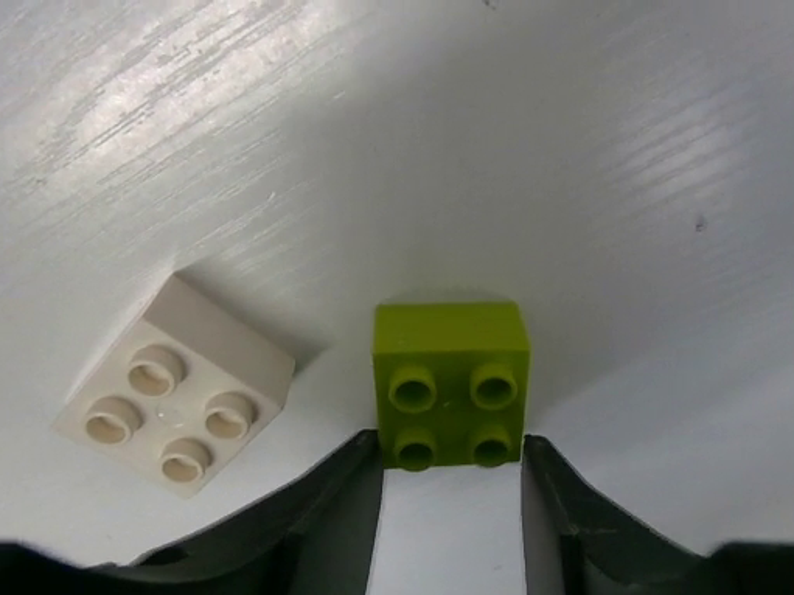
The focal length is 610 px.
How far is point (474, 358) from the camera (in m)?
0.12
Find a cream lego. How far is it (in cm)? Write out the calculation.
Pixel: (174, 396)
Edge pixels: (132, 466), (234, 317)
Apparent size = sqrt((234 - 132)^2 + (466 - 317)^2) = 181 px
Real size: about 3.9 cm
Distance = focal length * real size / apparent size = 610 * 3.9 / 181 = 13.1 cm
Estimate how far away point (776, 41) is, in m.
0.11
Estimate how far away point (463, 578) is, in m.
0.19
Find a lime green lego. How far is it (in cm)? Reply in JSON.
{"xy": [449, 365], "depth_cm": 12.5}
